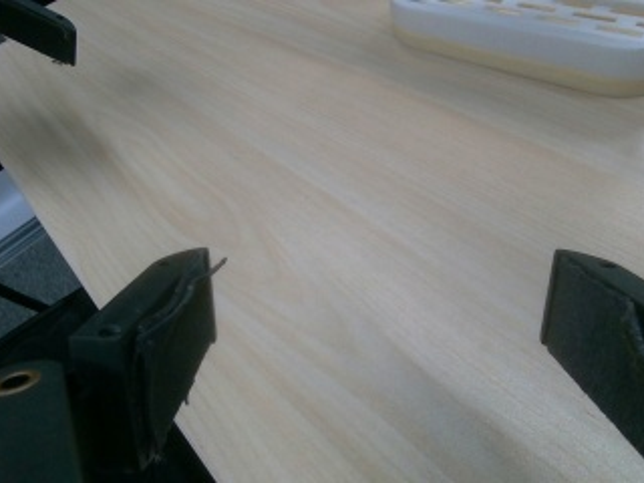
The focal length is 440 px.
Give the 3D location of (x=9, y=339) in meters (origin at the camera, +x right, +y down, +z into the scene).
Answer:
(-0.219, 0.069, 0.313)

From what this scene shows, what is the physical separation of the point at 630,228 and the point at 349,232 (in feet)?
0.358

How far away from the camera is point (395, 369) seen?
0.151 meters

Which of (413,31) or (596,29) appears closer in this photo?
(596,29)

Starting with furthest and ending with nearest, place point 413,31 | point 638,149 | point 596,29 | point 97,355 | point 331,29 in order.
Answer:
point 331,29 > point 413,31 > point 596,29 > point 638,149 > point 97,355

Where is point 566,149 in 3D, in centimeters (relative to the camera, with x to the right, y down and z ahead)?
(10.8, -4.1, 18.9)

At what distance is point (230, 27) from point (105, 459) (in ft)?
1.078

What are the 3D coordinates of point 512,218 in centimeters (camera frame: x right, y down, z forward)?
(7.7, -0.9, 17.5)

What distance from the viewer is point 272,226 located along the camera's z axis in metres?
0.203

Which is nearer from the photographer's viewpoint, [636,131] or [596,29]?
[636,131]

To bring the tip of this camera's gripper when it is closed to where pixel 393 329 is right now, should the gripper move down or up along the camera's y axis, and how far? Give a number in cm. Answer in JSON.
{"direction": "down", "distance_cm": 2.6}

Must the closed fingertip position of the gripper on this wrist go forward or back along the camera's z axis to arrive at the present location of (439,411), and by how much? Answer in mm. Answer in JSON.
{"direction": "forward", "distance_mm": 28}

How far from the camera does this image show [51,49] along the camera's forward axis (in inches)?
9.90

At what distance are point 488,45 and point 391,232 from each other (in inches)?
4.90

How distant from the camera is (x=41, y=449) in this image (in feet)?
0.164

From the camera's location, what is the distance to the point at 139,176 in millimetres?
248

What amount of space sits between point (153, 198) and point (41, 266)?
1091 mm

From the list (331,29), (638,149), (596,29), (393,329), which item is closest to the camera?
(393,329)

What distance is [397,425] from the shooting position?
140 millimetres

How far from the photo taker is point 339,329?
0.541 feet

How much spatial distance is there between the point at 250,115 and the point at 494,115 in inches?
5.32

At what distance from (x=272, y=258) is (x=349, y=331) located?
0.050 m

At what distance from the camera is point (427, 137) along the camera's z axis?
0.700 ft

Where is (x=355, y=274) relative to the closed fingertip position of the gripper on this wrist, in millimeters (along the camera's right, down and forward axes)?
(1, 7, 65)

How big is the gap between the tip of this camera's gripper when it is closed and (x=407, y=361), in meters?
0.056

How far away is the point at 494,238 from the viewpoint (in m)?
0.172

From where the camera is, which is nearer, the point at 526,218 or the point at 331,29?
the point at 526,218
